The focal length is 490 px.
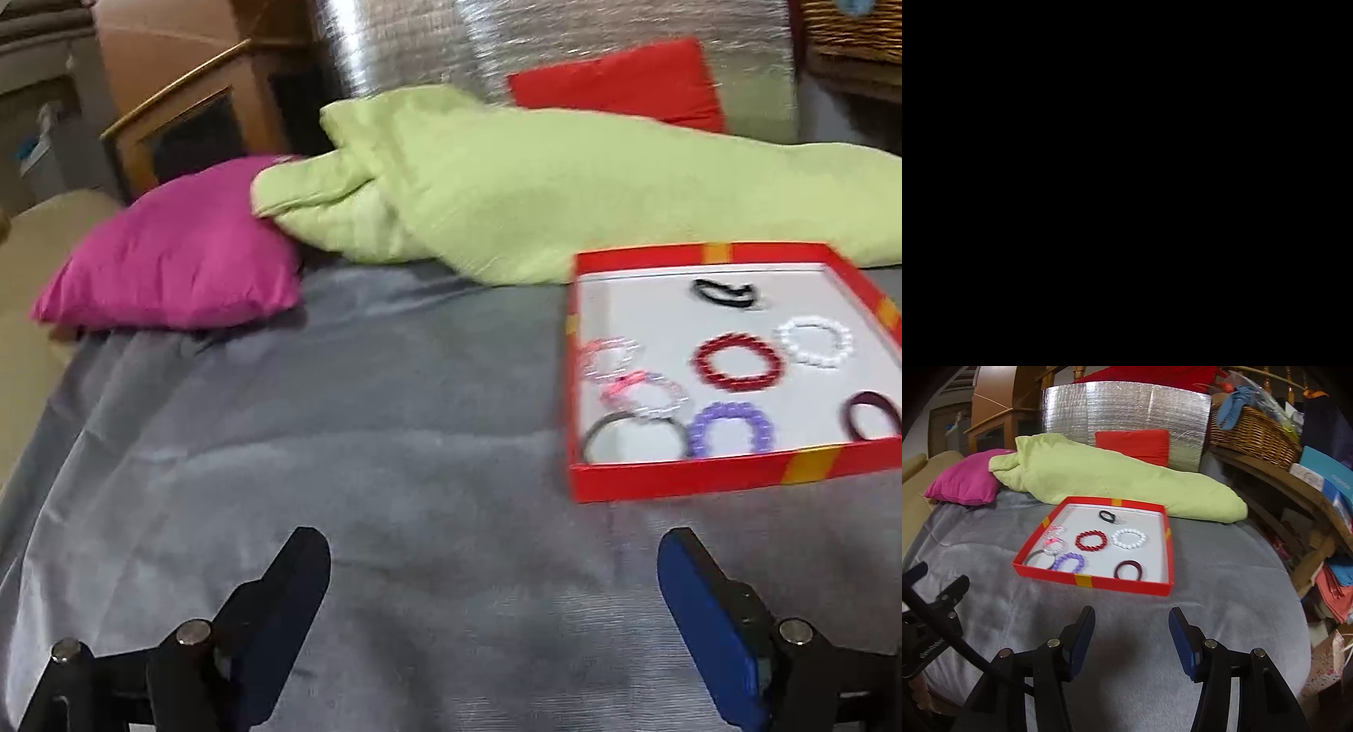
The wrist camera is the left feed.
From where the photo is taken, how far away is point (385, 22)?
0.85 metres

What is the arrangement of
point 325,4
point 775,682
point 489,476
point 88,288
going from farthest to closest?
1. point 325,4
2. point 88,288
3. point 489,476
4. point 775,682

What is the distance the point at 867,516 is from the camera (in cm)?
17.5

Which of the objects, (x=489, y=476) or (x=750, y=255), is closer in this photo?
(x=489, y=476)

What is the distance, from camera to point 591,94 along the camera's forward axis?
81.2cm

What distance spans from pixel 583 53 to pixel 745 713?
1070 millimetres

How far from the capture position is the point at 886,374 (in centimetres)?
24.0

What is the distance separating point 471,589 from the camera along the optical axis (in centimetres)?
22.4

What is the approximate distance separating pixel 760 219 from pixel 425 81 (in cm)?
79.3

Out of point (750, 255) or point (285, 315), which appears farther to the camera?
point (285, 315)

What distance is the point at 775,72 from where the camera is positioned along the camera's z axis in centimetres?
70.6

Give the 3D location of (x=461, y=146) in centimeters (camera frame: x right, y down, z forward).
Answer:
(0.7, -22.3, 45.9)

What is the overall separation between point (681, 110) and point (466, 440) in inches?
32.15

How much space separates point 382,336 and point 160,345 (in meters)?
0.31

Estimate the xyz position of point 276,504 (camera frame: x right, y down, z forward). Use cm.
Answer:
(-12.2, 9.4, 31.2)

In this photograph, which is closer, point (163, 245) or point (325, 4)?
point (163, 245)

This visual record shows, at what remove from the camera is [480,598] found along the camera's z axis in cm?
21.8

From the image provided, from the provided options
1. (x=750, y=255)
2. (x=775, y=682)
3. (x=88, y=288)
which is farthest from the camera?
(x=88, y=288)

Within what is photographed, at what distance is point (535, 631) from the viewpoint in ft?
0.64

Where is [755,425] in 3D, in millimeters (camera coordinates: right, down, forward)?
(181, 33, 246)

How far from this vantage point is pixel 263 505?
314 mm

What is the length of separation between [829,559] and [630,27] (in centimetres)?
101.3

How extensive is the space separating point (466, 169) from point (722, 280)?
0.865ft
